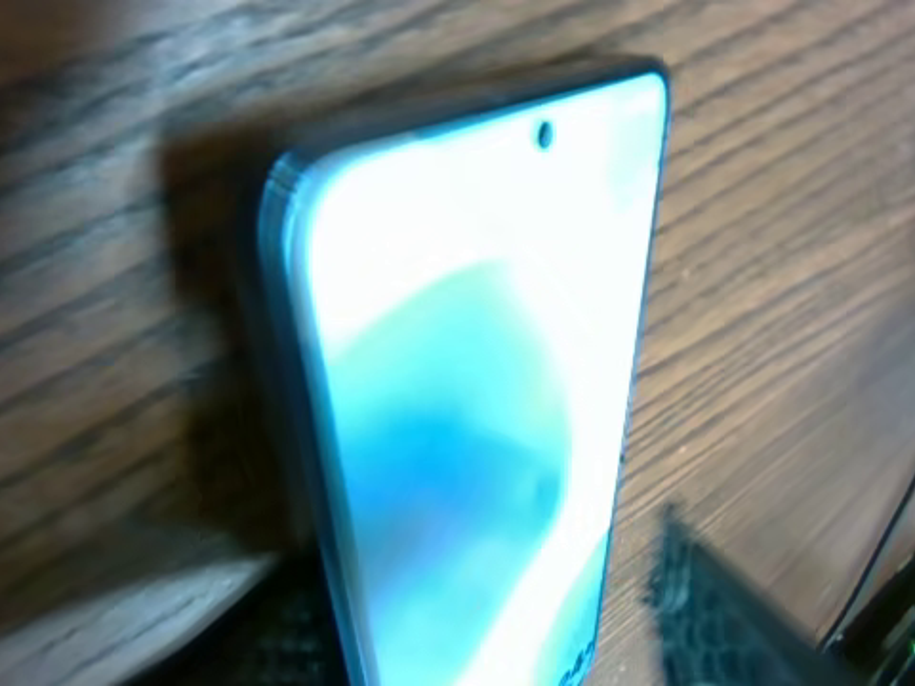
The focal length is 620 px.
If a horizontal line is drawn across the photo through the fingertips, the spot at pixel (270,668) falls below it.
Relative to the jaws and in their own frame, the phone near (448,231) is 3mm to the left, 53mm up and 2mm back.
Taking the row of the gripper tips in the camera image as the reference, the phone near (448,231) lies above it.
